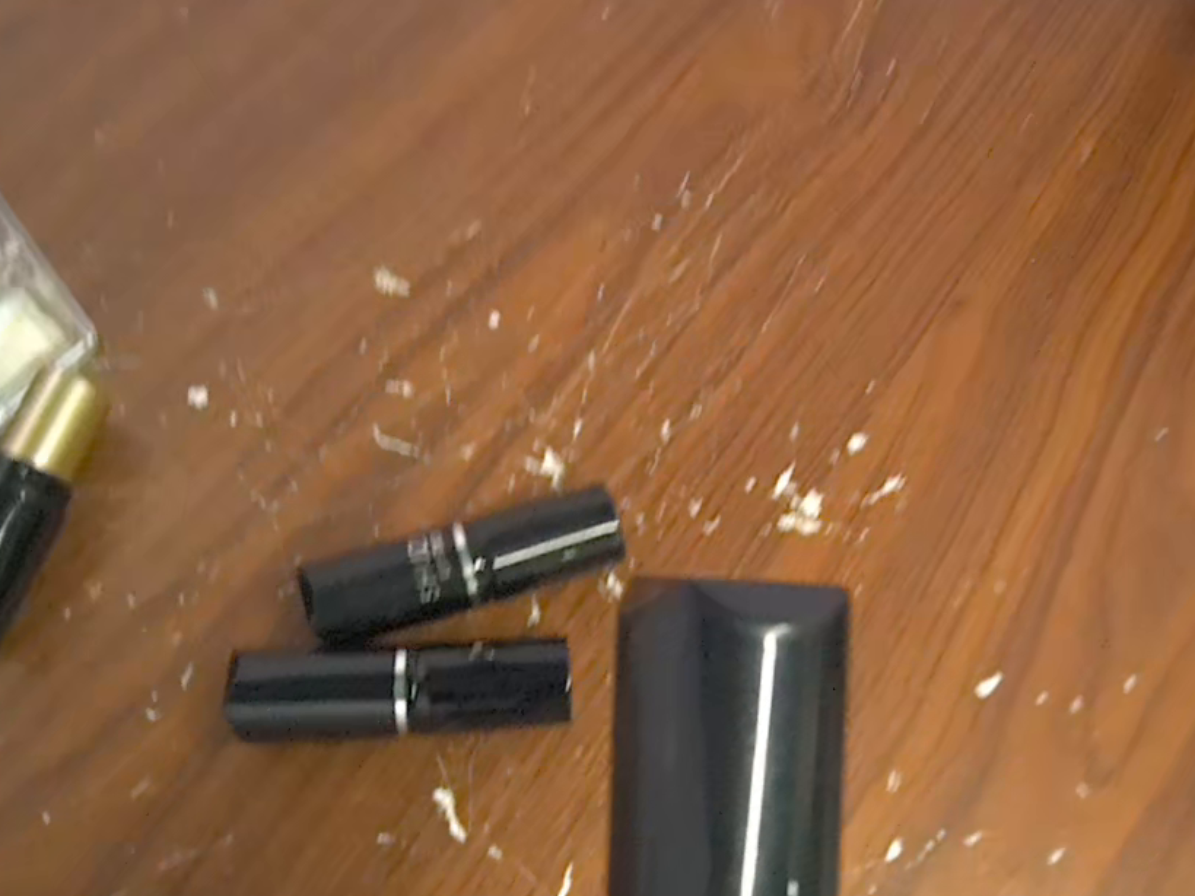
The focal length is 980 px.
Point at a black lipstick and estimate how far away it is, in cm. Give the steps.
Location: (396, 585)
Edge pixels: (306, 609), (619, 522)
Apparent span = √((619 - 306)² + (609 - 522)²) = 325 px
Physical span ≈ 7.4 cm
Depth = focal length · physical span / apparent span = 980 · 7.4 / 325 = 22.3 cm
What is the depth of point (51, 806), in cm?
22.1
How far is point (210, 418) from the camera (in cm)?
25.4
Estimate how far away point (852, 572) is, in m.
0.268
